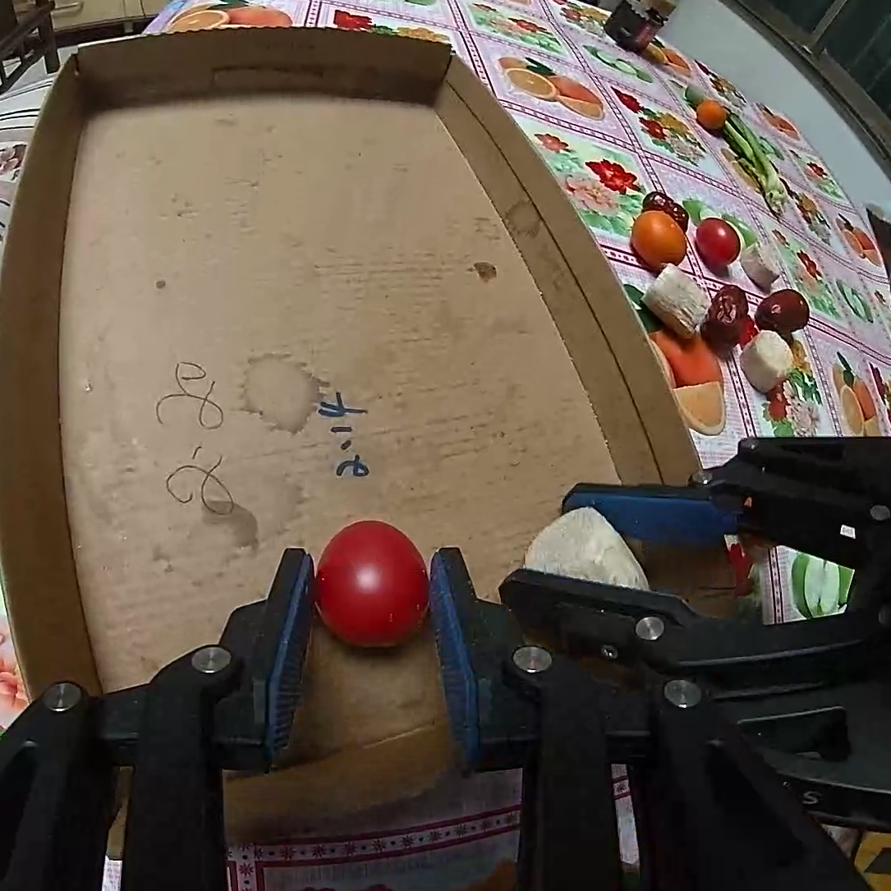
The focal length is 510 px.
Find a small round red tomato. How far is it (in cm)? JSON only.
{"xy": [372, 583], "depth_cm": 11.7}
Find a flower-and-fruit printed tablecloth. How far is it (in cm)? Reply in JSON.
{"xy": [569, 89], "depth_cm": 30.9}
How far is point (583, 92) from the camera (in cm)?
31.3
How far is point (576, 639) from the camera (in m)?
0.113
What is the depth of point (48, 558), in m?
0.111
